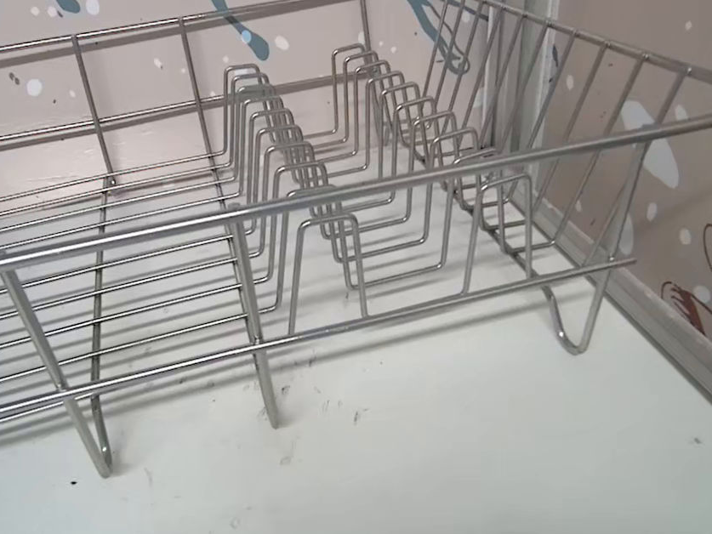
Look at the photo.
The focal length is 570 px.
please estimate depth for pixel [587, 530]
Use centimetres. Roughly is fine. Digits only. 22
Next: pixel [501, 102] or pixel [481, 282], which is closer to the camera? pixel [481, 282]
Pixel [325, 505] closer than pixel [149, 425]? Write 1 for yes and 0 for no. 1
